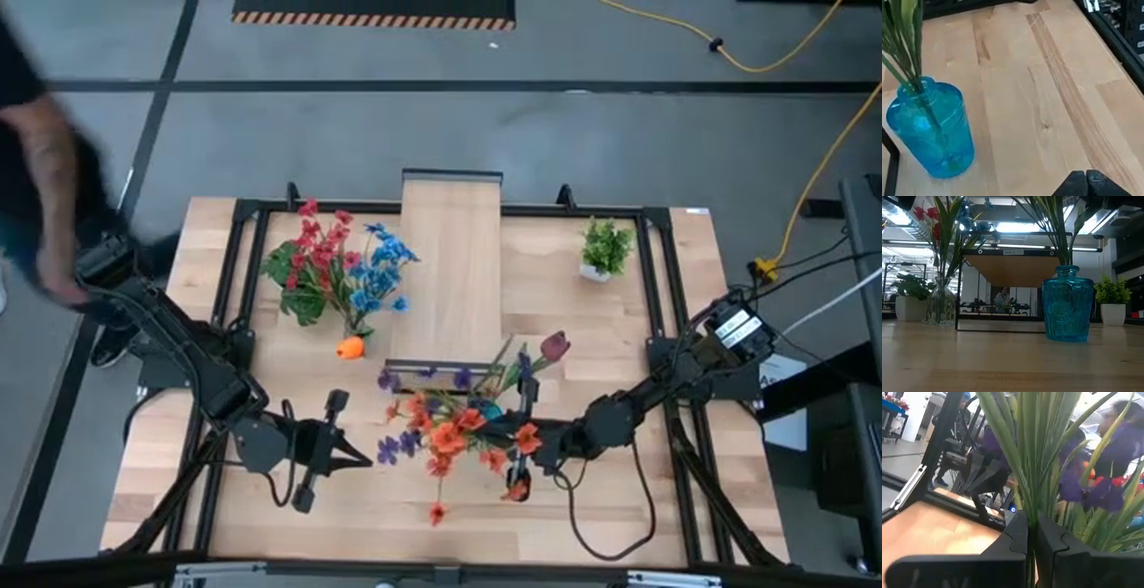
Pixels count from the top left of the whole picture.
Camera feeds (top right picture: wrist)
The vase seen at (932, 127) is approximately 6.3 centimetres in width.
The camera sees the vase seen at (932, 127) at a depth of 28.5 centimetres.
